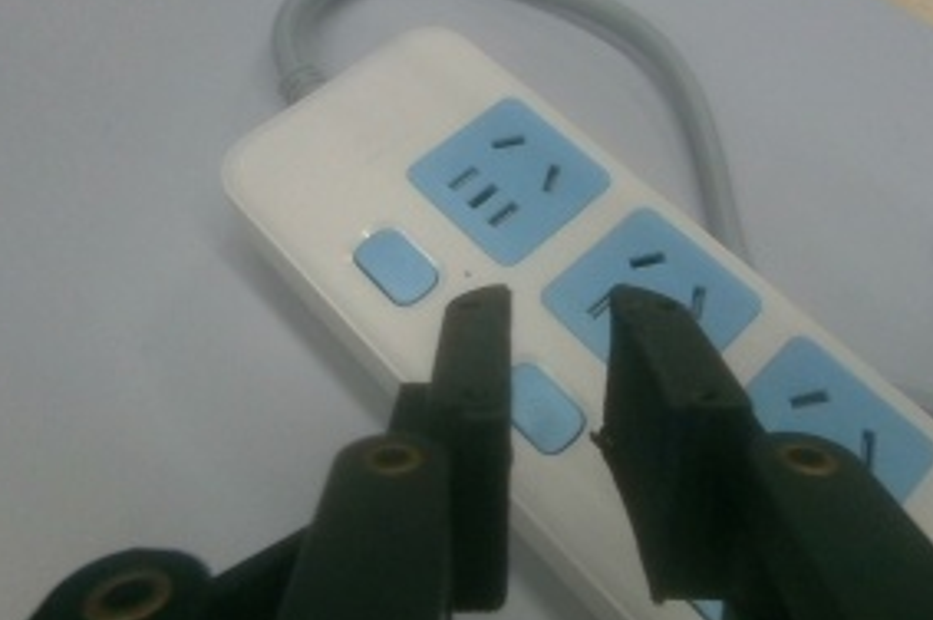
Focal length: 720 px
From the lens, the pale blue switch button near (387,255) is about 15.2 centimeters away.
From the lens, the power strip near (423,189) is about 15.9 centimeters away.
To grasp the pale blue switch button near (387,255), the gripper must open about 1.1 centimeters.
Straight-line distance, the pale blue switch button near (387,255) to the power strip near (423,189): 1.8 centimeters.
